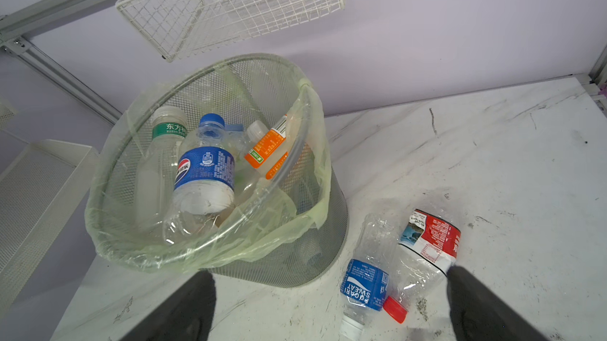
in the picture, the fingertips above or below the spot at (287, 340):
above
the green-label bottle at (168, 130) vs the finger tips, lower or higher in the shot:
higher
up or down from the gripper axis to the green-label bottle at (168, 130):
down
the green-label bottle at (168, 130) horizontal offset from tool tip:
20.6 cm to the left
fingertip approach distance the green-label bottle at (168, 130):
22.2 cm
